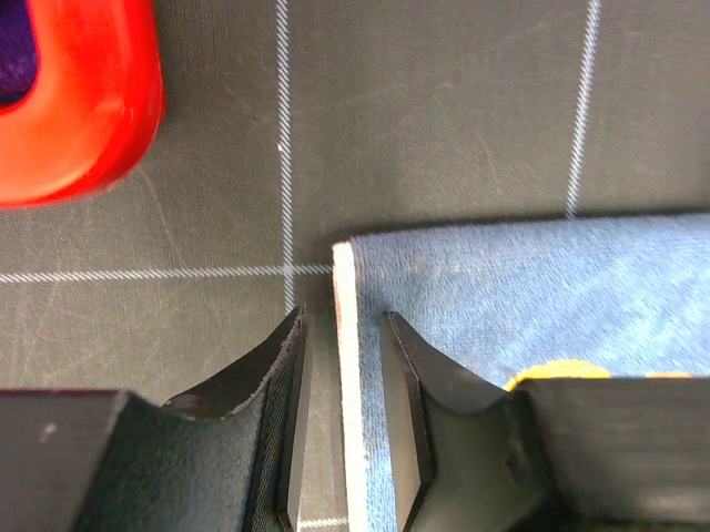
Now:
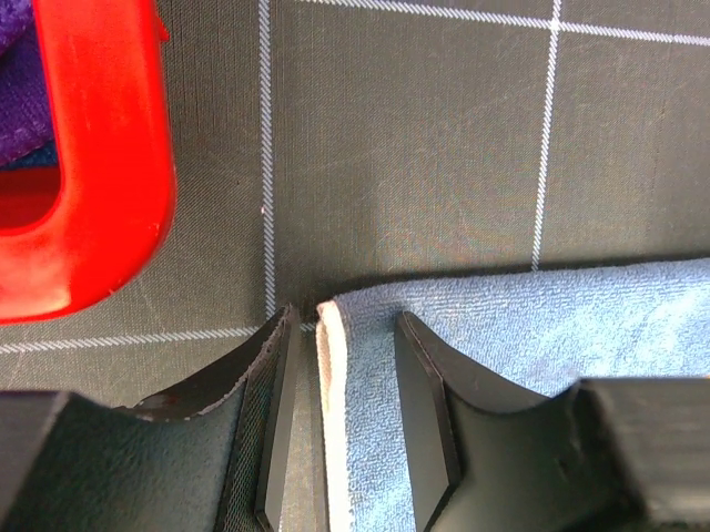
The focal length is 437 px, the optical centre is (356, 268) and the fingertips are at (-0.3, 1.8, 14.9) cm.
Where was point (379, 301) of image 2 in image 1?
[396, 249]
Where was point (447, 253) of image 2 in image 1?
[472, 196]
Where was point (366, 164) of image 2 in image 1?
[386, 100]
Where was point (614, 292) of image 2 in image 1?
[660, 243]
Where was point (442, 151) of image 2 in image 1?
[468, 86]
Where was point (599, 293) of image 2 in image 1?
[643, 244]
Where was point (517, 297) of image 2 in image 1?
[549, 246]
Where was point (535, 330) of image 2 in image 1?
[567, 283]
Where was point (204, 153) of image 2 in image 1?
[221, 88]
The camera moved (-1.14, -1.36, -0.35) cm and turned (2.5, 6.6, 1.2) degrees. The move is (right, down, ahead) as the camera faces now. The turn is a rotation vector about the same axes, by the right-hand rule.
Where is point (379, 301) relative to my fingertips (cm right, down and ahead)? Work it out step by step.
Same point in image 1: (396, 249)
Lens distortion: small
With the camera's turn undone = (396, 249) rotated by (-2.5, -6.6, -1.2) degrees = (345, 268)
Shift in x = 345 − 379 = -34 px
Pixels from centre = 345 − 356 = -11 px
Depth = (focal length × move right − pixels from centre × move ahead) ÷ shift = (437 × (-1.14) − (-11) × (-0.35)) ÷ (-34) = (-498.18 − 3.85) ÷ (-34) = -502.03 ÷ (-34) = 14.8 cm
Right of the camera = (x − centre x) × depth ÷ focal length = (379 − 356) × 14.8 ÷ 437 = 0.8 cm
Down from the camera = (y − centre y) × depth ÷ focal length = (301 − 268) × 14.8 ÷ 437 = 1.1 cm
Offset = (right, down, depth) − fingertips = (0.8, 1.1, 14.8) − (-0.3, 1.8, 14.9) = (1.1, -0.7, -0.1) cm
Is that point where the fingertips would close? yes
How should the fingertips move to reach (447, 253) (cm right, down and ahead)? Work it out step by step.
Same point in image 1: (472, 196)
Lens distortion: small
With the camera's turn undone = (472, 196) rotated by (-2.5, -6.6, -1.2) degrees = (418, 215)
Shift in y = 215 − 253 = -38 px
Pixels from centre = 215 − 268 = -53 px
Depth = (focal length × move down − pixels from centre × move ahead) ÷ shift = (437 × (-1.36) − (-53) × (-0.35)) ÷ (-38) = (-594.32 − 18.55) ÷ (-38) = -612.87 ÷ (-38) = 16.1 cm
Right of the camera = (x − centre x) × depth ÷ focal length = (447 − 356) × 16.1 ÷ 437 = 3.4 cm
Down from the camera = (y − centre y) × depth ÷ focal length = (253 − 268) × 16.1 ÷ 437 = -0.6 cm
Offset = (right, down, depth) − fingertips = (3.4, -0.6, 16.1) − (-0.3, 1.8, 14.9) = (3.7, -2.4, 1.2) cm
Is that point where the fingertips would close? no
